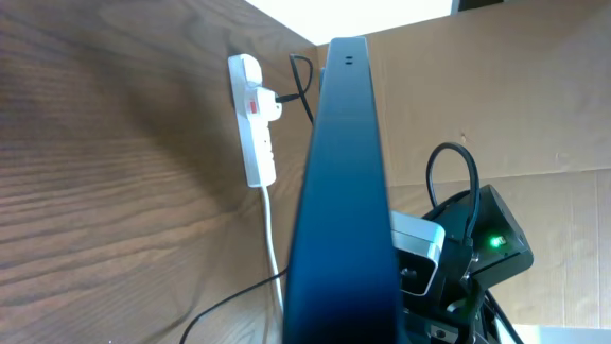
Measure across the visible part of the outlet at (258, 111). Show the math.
True size ≈ 20.3 cm
Edge pixels: (249, 55), (270, 183)
Apparent size = √((270 − 249)² + (183 − 55)²) = 130 px
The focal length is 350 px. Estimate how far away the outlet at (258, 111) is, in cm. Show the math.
Depth = focal length × true size / apparent size = 350 × 20.3 / 130 = 54.7 cm
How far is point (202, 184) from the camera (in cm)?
44.3
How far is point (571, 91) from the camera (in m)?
0.814
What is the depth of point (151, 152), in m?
0.367
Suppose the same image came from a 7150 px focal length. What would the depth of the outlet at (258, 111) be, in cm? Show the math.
Depth = focal length × true size / apparent size = 7150 × 20.3 / 130 = 1116.5 cm
